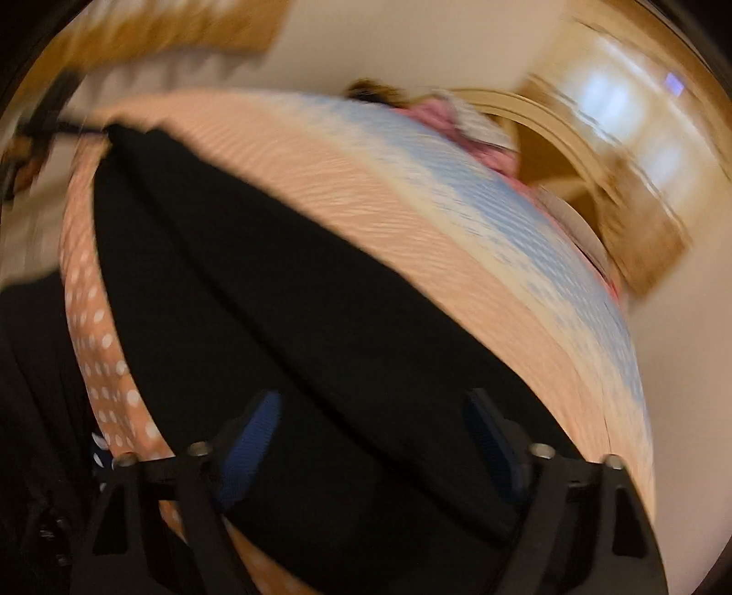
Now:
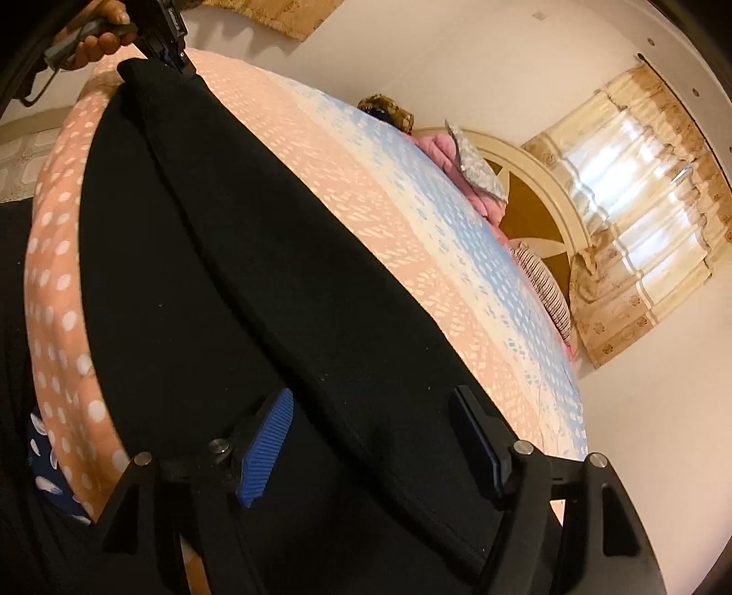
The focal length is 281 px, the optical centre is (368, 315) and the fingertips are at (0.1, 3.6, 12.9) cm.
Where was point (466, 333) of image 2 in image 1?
[481, 293]
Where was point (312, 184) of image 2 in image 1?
[293, 186]
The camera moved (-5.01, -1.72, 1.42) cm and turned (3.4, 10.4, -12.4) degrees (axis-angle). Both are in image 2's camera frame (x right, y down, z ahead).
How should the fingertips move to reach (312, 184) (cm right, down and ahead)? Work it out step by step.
In image 1: (293, 186)
Lens distortion: large, but it has little effect on this depth
With the camera's turn undone = (293, 186) rotated by (-3.4, -10.4, 12.4) degrees = (268, 180)
Parallax in x = 268 − 312 = -44 px
Pixels from centre = 268 − 368 = -100 px
Depth = (focal length × move right − pixels from centre × move ahead) ÷ parallax = (281 × (-5.01) − (-100) × 1.42) ÷ (-44) = (-1407.81 − (-142)) ÷ (-44) = -1265.81 ÷ (-44) = 28.8 cm
Right of the camera ≈ -6.4 cm
Down from the camera ≈ -14.7 cm
From the fingertips = (right, down, depth) − fingertips = (-6.4, -14.7, 28.8) − (0.1, 3.6, 12.9) = (-6.5, -18.3, 15.9) cm
If I closed now, would that point be between the fingertips? no
